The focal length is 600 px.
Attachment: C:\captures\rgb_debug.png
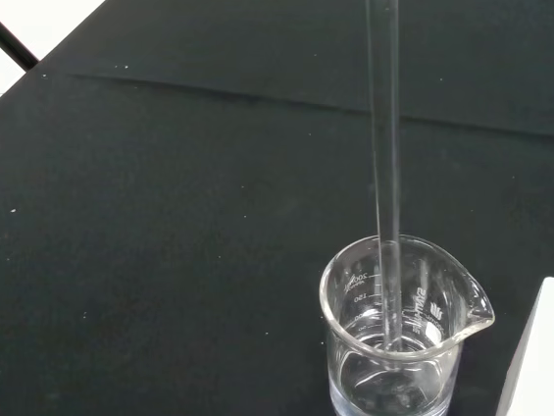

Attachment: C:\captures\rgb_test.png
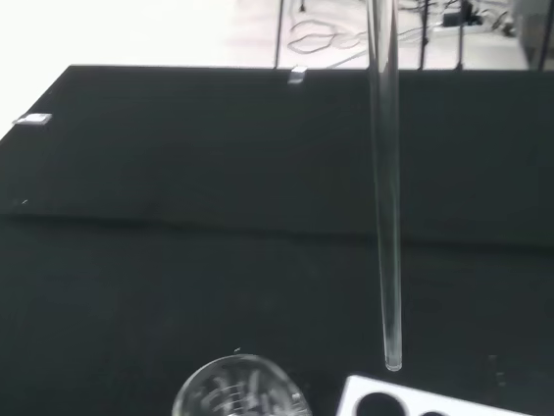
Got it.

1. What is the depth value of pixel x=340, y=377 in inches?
18.3 inches
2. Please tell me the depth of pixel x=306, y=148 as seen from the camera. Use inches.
27.6 inches
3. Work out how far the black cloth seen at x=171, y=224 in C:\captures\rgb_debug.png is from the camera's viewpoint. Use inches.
17.5 inches
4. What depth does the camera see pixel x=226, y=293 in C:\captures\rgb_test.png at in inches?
21.3 inches
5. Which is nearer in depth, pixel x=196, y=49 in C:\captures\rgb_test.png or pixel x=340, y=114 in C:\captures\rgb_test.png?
Pixel x=340, y=114 in C:\captures\rgb_test.png
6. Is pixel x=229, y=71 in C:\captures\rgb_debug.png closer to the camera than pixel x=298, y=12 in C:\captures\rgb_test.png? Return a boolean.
True
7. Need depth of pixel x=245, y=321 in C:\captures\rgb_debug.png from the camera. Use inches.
15.0 inches
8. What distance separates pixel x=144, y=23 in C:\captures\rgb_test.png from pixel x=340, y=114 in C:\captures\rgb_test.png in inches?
90.9 inches
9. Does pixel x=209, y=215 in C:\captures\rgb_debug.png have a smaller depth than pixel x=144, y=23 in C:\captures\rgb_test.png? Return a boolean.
True
